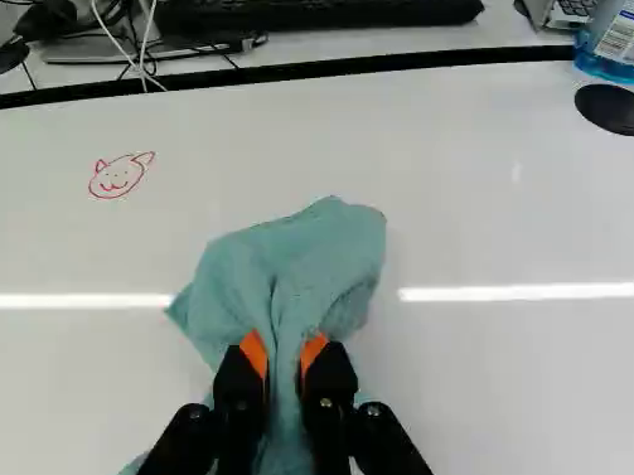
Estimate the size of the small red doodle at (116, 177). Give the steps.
True size ≈ 6.5 cm
Endpoints: (89, 182), (145, 172)
Size in pixels = √((145 − 89)² + (182 − 172)²) = 57 px
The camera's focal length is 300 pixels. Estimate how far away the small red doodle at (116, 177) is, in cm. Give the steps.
Distance = focal length × true size ÷ size in pixels = 300 × 6.5 ÷ 57 = 34.2 cm
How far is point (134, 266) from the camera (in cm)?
28.5
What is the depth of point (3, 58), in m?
0.457
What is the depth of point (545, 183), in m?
0.291
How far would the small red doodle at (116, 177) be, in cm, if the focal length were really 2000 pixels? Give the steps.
Distance = focal length × true size ÷ size in pixels = 2000 × 6.5 ÷ 57 = 228.1 cm
